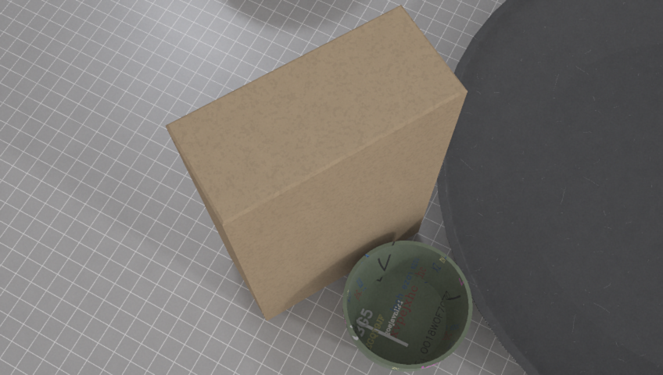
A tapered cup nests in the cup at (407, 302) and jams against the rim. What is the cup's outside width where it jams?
5 cm

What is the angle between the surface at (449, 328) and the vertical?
20°

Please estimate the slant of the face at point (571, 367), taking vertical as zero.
64°

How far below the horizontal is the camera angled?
68°

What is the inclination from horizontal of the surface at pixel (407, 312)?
0°

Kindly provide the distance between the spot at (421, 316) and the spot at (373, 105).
13 cm

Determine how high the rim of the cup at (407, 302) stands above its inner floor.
3 cm

